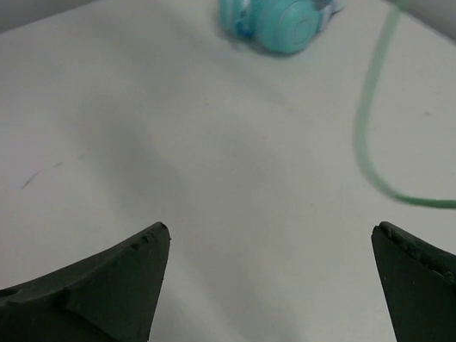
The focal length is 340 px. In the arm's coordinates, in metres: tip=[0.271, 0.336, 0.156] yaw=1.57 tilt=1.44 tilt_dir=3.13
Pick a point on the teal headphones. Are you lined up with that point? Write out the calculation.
Teal headphones: at (274, 8)
Where the gripper would land if lowered straight down: (261, 316)
Error right in the picture ≈ 0.012 m
Error up in the picture ≈ 0.346 m
Picture right, in the arm's axes = (cos(yaw), sin(yaw)) = (cos(1.57), sin(1.57)) = (0.001, 1.000)
Picture up, in the arm's axes = (-sin(yaw), cos(yaw)) = (-1.000, 0.001)
Move = error right · picture right + error up · picture up = 0.012 · (0.001, 1.000) + 0.346 · (-1.000, 0.001) = (-0.346, 0.012) m
Target = tip + move = (0.271, 0.336) + (-0.346, 0.012) = (-0.075, 0.348) m
Distance to move = √((-0.346)² + 0.012²) = 0.346 m
Lined up (within 0.02 m)? 0.346 ≥ 0.02, so no
